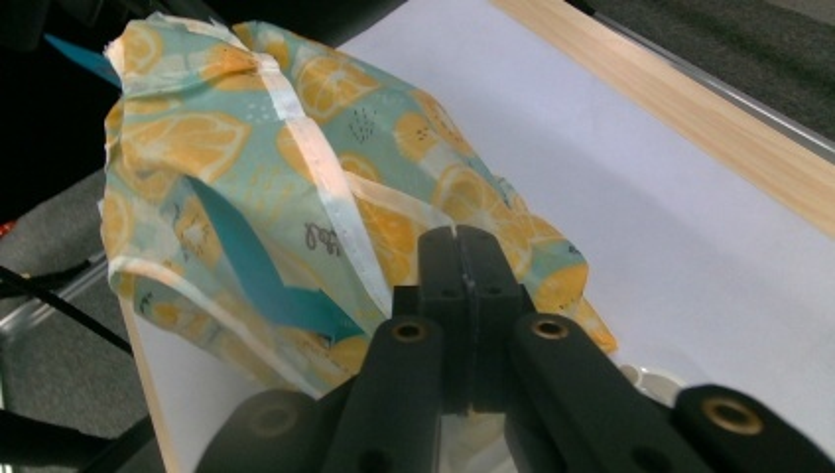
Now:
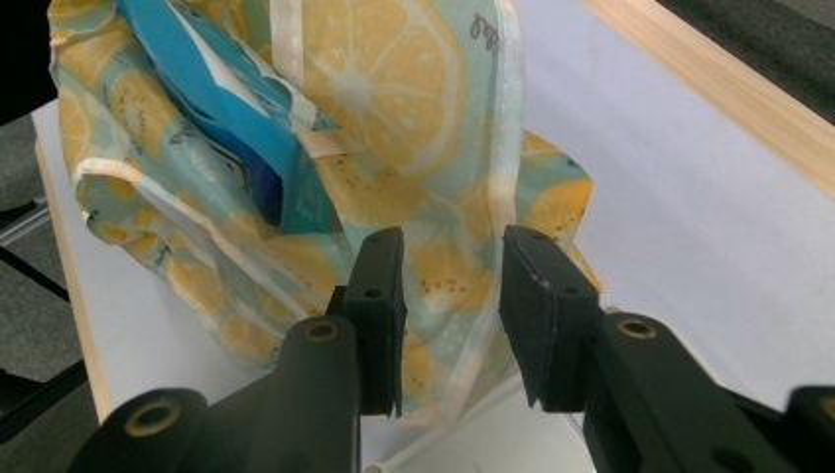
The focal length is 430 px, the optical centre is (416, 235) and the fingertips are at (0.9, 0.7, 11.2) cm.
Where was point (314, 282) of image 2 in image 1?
[349, 367]
